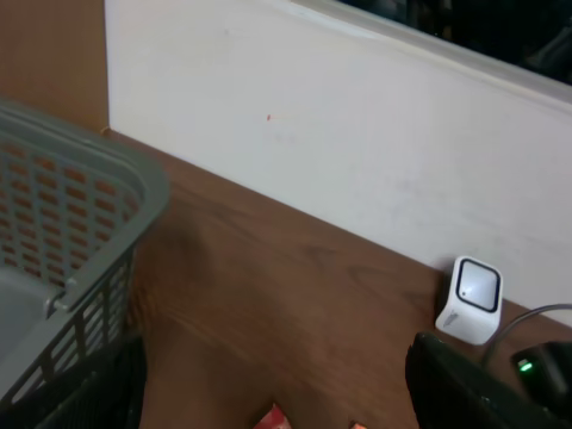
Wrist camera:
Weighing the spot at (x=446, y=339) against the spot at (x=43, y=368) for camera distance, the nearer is the spot at (x=43, y=368).
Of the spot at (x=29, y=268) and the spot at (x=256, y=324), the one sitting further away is the spot at (x=256, y=324).
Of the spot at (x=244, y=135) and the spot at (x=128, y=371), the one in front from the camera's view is the spot at (x=128, y=371).
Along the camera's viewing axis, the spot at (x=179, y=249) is 0.648 m out.
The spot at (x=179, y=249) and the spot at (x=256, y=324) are 0.185 m apart.
